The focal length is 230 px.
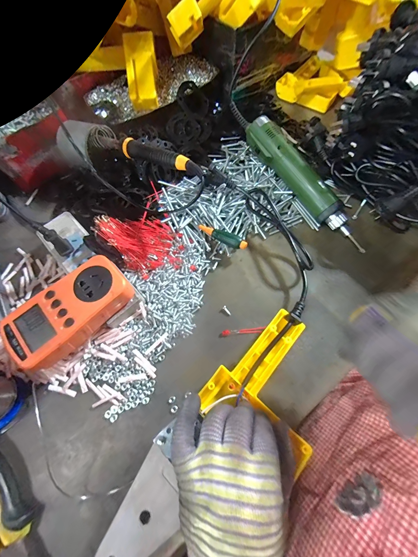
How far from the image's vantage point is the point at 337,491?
192mm

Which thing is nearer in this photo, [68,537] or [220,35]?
[68,537]

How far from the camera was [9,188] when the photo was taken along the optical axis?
0.37 m

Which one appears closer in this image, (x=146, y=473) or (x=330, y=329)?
(x=146, y=473)

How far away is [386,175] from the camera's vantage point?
12.86 inches

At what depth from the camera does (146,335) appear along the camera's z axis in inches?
11.00

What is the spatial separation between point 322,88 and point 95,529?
0.71m

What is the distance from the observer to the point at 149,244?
1.028 ft

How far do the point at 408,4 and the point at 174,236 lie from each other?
18.15 inches

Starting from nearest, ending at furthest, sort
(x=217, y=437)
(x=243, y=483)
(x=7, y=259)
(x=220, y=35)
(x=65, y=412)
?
1. (x=243, y=483)
2. (x=217, y=437)
3. (x=65, y=412)
4. (x=7, y=259)
5. (x=220, y=35)

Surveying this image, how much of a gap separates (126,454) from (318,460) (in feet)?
0.66

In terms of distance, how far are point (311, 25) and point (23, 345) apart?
0.66m

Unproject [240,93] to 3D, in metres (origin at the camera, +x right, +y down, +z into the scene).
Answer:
(0.061, -0.359, 0.441)

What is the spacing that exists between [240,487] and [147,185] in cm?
36.5

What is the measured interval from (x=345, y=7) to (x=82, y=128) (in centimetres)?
47.3

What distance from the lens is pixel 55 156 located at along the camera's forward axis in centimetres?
36.9

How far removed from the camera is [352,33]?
389 mm

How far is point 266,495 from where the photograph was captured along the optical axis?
15.4 centimetres

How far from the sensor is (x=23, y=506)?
21.2 cm

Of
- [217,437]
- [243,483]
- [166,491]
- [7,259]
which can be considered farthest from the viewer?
[7,259]

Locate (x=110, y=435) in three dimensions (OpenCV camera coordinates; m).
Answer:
(-0.105, 0.168, 0.243)

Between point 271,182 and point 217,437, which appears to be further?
point 271,182

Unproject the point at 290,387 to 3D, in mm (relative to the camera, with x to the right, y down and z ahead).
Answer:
(92, 123, 258)
